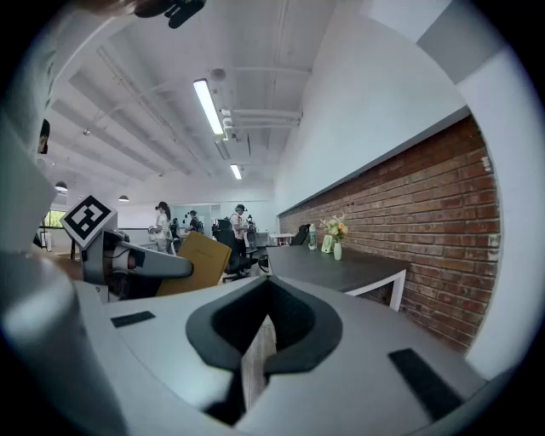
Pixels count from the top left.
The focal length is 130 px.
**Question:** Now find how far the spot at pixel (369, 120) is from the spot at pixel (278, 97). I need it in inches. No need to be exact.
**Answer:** They're about 79 inches apart.

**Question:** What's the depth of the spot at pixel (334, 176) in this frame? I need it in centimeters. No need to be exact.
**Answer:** 122 centimeters or so.

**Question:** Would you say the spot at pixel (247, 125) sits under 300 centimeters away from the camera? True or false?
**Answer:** true

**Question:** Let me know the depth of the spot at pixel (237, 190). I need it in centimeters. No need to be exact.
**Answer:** About 542 centimeters from the camera.

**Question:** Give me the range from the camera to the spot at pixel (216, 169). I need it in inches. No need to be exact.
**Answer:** About 208 inches from the camera.

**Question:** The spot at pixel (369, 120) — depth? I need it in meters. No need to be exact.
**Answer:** I'd say 0.64 meters.

